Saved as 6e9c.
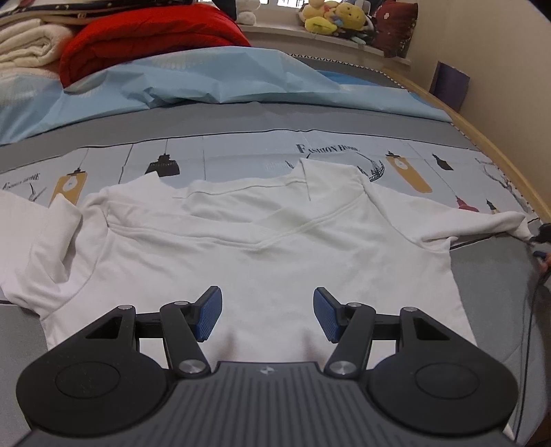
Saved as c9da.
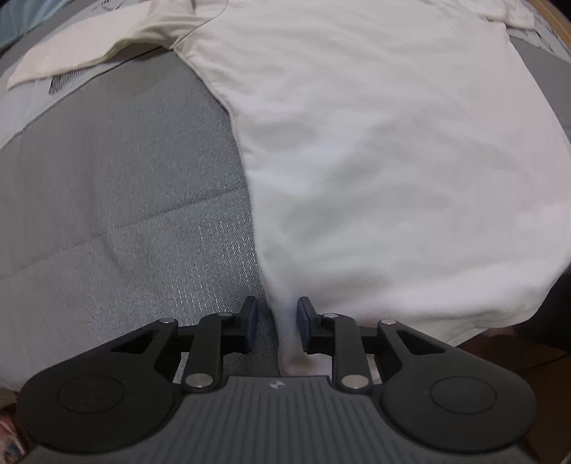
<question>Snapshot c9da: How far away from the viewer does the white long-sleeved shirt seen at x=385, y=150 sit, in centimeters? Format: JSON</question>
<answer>{"result_cm": 17.9}</answer>
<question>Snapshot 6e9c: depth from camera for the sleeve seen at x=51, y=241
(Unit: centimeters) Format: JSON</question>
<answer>{"result_cm": 20.8}</answer>
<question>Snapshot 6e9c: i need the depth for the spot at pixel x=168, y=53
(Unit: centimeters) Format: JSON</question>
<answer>{"result_cm": 49.5}</answer>
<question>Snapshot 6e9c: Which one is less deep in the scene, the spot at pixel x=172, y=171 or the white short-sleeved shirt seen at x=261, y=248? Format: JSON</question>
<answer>{"result": "white short-sleeved shirt seen at x=261, y=248"}</answer>
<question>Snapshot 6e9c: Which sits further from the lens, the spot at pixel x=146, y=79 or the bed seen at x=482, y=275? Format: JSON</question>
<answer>{"result": "spot at pixel x=146, y=79"}</answer>
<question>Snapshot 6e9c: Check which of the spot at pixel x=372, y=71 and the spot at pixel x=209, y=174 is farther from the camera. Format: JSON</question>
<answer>{"result": "spot at pixel x=372, y=71"}</answer>
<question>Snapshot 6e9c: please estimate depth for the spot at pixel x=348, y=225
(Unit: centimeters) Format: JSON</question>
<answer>{"result_cm": 32.0}</answer>
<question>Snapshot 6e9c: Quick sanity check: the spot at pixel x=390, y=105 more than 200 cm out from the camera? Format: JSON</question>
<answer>{"result": false}</answer>
